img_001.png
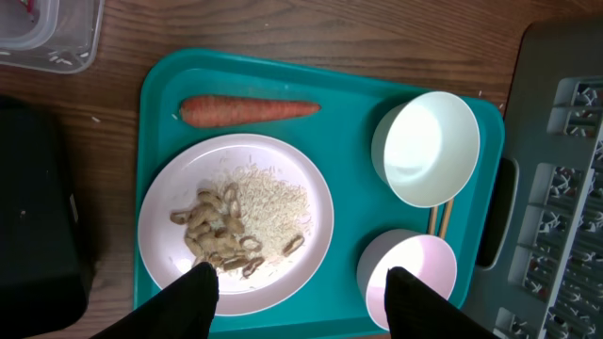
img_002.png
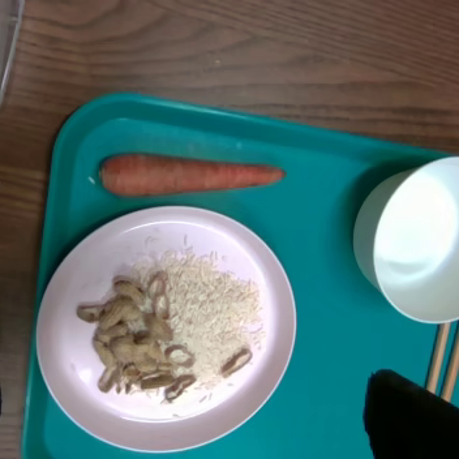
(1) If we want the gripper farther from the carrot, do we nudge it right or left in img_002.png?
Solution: Right
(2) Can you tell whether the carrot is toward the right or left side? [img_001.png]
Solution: Left
